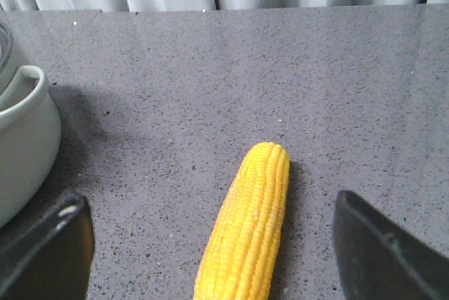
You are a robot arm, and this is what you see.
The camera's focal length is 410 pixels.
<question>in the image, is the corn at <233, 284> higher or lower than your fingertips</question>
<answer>lower</answer>
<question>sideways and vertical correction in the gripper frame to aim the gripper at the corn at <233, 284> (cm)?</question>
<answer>right: 1.5 and down: 13.0</answer>
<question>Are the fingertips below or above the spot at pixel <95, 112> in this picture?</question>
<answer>below</answer>
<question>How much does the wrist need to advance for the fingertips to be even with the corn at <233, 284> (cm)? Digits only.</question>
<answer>11.3</answer>
